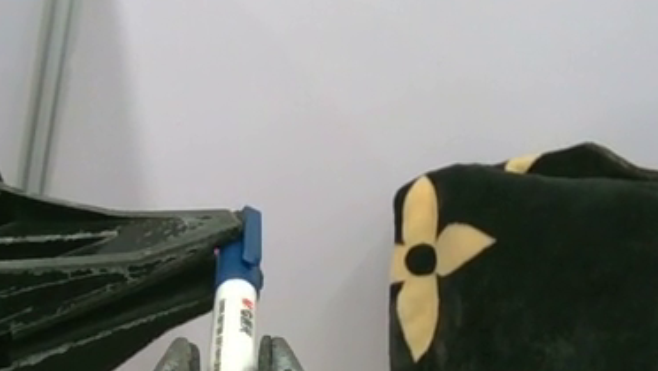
Q: When you look at this photo, can you tell me which of the two, the spot at column 630, row 341 or the spot at column 66, row 7, is positioned farther away from the camera that took it?
A: the spot at column 630, row 341
B: the spot at column 66, row 7
A: B
Q: Find the distance between the spot at column 244, row 264 and the camera.
A: 18.1cm
B: 8.9cm
C: 36.7cm
D: 74.4cm
A: A
Q: how far is the spot at column 94, row 149 from the spot at column 82, row 122 in real life
A: 8.0cm
B: 0.9cm
C: 1.9cm
D: 3.9cm
A: D
Q: How far back from the lens is the spot at column 25, row 306?
A: 17.7cm
B: 33.0cm
A: A
Q: What is the depth value of the spot at column 82, row 122?
A: 11.8cm
B: 46.7cm
C: 23.5cm
D: 92.9cm
A: D
Q: Which has more distance from the camera: the spot at column 572, row 338 or the spot at column 94, row 149?
A: the spot at column 572, row 338
B: the spot at column 94, row 149
A: B
